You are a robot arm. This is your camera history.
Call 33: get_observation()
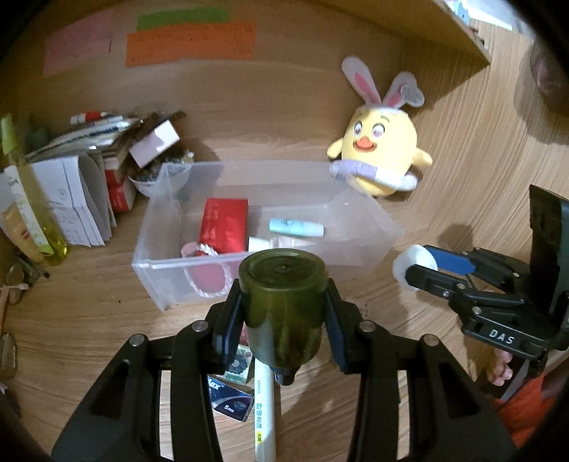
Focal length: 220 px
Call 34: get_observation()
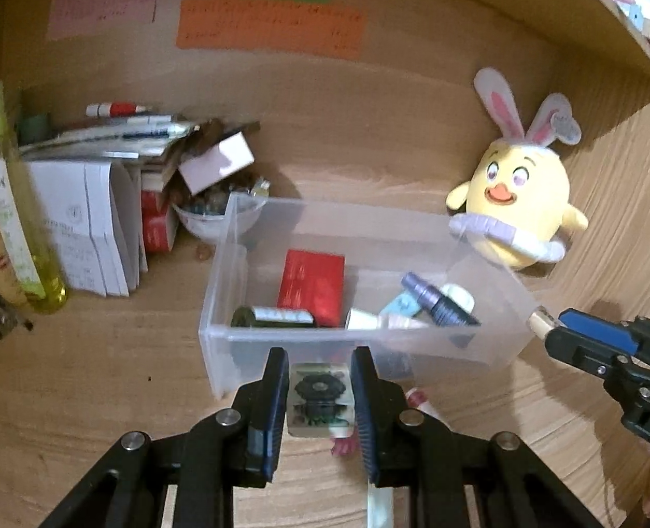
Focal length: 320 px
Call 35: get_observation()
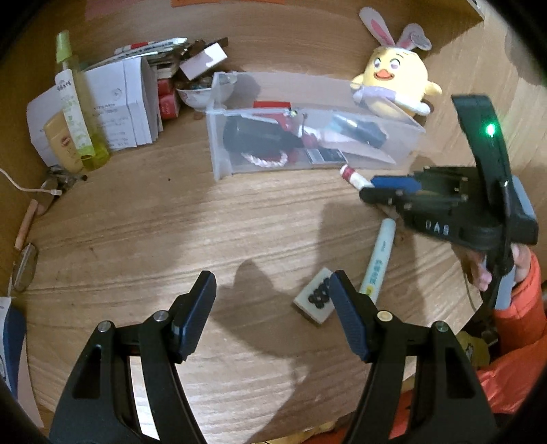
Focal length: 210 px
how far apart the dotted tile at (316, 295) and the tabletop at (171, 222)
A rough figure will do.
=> 138 mm.
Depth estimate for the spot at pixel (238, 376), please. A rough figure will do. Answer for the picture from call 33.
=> 149 mm.
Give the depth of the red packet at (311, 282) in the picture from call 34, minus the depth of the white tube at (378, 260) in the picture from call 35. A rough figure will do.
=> 131 mm.
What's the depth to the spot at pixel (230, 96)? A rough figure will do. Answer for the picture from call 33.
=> 308 mm.
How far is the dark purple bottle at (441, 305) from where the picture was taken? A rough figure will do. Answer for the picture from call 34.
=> 271 mm.
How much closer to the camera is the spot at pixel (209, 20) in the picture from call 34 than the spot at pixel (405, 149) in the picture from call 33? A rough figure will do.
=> 62 mm.
